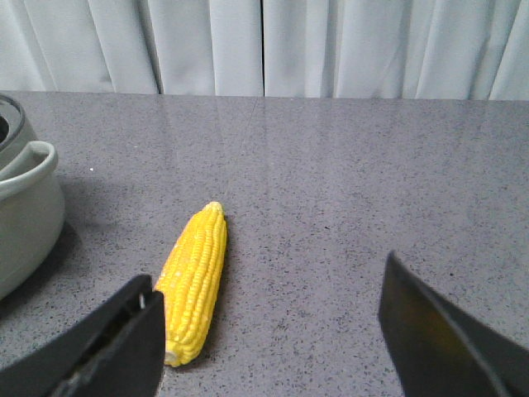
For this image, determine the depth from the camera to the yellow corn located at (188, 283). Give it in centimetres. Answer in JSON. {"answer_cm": 32.1}
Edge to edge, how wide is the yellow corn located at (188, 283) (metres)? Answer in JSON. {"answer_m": 0.048}
